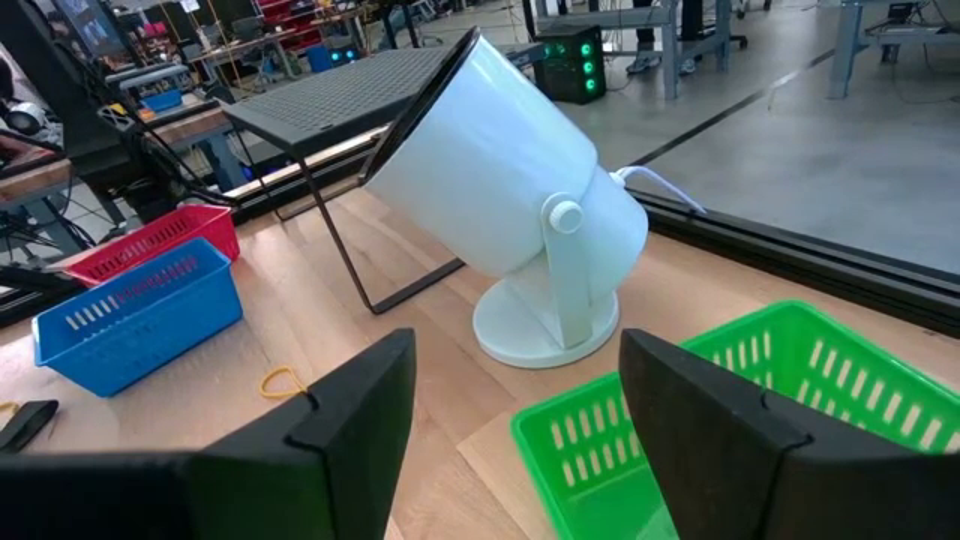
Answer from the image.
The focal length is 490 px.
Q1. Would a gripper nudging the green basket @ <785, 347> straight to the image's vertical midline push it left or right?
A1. left

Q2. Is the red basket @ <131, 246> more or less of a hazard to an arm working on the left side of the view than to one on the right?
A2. more

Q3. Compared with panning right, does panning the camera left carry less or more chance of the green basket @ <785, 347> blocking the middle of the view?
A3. less

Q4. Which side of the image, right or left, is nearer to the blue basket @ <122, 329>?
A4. left

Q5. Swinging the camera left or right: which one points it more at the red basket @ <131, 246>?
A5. left

